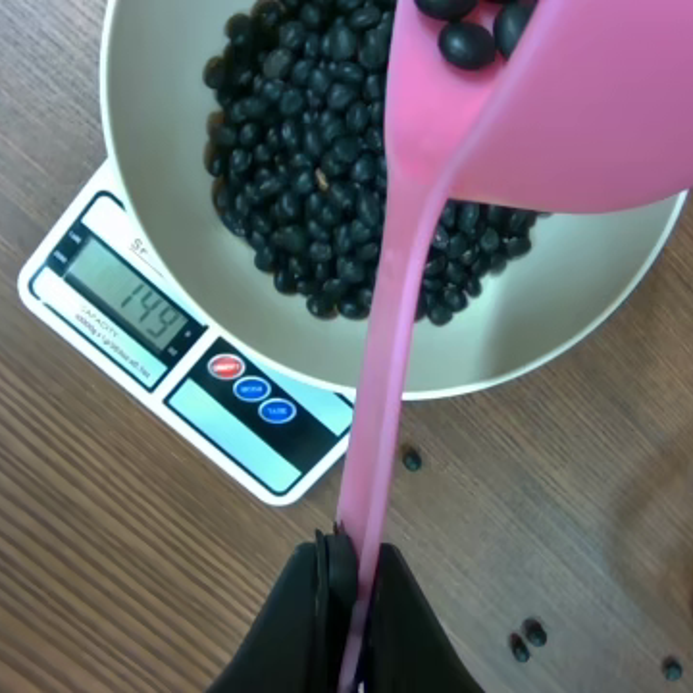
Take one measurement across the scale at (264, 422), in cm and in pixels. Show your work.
True size ≈ 15.1 cm
Edge pixels: (58, 224), (314, 480)
Size in pixels = √((314 − 58)² + (480 − 224)²) = 362 px
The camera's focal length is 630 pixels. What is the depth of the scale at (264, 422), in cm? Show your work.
Distance from the camera = focal length × true size / size in pixels = 630 × 15.1 / 362 = 26.3 cm
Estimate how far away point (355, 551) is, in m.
0.084
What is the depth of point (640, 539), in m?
0.309
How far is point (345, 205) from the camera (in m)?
0.213
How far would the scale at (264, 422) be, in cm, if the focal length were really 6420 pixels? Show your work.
Distance from the camera = focal length × true size / size in pixels = 6420 × 15.1 / 362 = 267.8 cm
